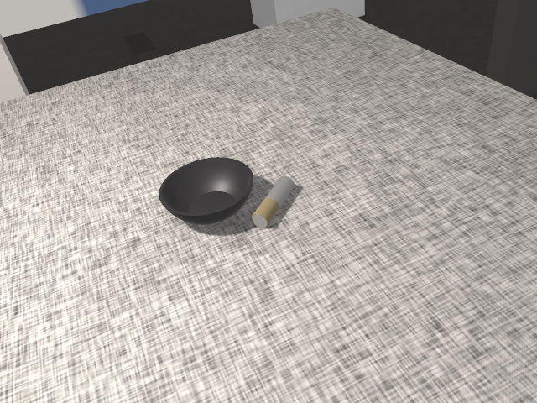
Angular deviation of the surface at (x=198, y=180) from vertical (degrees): 38
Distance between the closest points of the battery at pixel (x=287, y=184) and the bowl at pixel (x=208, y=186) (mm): 13
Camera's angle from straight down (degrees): 52
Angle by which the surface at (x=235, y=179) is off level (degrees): 54
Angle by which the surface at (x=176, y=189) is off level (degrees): 59
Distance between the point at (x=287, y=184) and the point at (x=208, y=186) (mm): 90
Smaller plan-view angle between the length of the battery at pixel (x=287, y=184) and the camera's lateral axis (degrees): 64
